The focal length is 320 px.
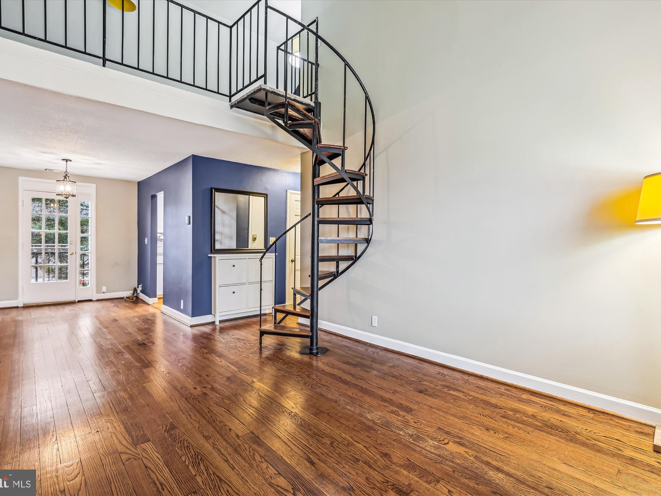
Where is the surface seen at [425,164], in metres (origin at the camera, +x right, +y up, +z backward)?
(1.00, 0.87, -3.36)

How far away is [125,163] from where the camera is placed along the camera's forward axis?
17.1 ft

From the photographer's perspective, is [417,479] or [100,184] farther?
[100,184]

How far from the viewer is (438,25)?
3249mm

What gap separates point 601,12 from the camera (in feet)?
7.80

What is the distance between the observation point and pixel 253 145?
4.30 metres

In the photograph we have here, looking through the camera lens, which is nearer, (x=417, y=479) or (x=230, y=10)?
(x=417, y=479)

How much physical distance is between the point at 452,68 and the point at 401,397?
3067 millimetres

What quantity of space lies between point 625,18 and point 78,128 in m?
5.06

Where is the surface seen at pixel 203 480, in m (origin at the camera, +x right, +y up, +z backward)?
(-0.65, -1.18, -1.63)

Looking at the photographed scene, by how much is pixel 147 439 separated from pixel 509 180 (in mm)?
3332

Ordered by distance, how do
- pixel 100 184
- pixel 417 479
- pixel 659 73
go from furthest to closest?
pixel 100 184
pixel 659 73
pixel 417 479

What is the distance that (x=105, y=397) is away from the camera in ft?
8.13

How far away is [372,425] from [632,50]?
317 centimetres

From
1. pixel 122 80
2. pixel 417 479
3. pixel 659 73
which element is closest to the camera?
pixel 417 479

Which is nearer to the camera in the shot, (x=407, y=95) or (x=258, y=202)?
(x=407, y=95)

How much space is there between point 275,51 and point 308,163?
2657mm

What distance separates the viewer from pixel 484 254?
2954mm

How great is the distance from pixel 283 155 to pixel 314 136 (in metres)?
1.67

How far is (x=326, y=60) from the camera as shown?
14.7 ft

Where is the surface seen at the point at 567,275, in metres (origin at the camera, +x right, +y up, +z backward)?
(1.86, -0.22, -2.54)

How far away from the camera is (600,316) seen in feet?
7.90

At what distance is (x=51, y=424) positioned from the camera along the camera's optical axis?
2111 millimetres
